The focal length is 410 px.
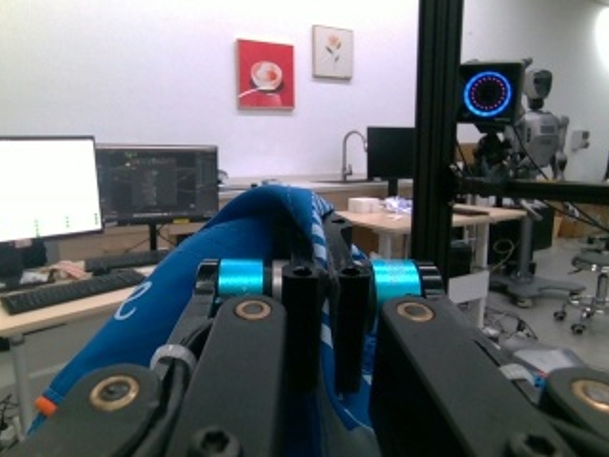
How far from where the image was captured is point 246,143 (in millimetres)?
3131

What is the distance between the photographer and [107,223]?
1561mm

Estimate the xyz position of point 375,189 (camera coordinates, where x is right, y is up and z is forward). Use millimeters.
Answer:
(501, 279, 3009)

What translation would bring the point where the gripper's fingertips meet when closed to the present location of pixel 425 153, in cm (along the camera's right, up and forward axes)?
(31.3, 20.4, 99.9)

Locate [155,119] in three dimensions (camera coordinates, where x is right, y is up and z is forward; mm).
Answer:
(-1022, 748, 2727)

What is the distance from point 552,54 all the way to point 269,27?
127.66 inches

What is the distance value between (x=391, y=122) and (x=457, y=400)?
3.941m

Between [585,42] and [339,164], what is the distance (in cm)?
335.6

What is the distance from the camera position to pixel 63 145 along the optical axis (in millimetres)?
1361

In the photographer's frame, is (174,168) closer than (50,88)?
Yes

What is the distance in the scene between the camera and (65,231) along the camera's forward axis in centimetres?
139.5

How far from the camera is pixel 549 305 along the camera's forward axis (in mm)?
2987

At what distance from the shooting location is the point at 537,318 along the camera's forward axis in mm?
2752

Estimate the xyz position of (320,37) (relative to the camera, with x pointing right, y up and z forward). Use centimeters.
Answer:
(12.4, 154.8, 334.5)

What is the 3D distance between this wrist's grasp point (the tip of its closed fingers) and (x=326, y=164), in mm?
3468

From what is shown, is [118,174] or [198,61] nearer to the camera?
[118,174]

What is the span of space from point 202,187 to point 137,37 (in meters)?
1.544

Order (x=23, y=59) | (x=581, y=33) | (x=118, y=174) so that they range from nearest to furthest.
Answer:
1. (x=118, y=174)
2. (x=23, y=59)
3. (x=581, y=33)

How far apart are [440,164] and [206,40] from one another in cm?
234.4

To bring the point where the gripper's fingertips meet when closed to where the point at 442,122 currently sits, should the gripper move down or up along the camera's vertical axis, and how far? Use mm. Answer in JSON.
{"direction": "up", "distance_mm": 276}

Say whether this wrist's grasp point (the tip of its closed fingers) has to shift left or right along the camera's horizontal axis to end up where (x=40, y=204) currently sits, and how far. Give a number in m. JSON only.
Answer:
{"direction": "left", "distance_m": 0.906}

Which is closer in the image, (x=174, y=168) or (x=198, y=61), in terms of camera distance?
(x=174, y=168)

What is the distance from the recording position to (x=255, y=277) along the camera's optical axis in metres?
0.091

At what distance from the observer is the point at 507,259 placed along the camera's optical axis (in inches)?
133.13

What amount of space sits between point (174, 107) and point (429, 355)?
300.5 cm

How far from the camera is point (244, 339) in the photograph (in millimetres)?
65

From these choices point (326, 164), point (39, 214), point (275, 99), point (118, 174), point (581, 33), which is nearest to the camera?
point (39, 214)
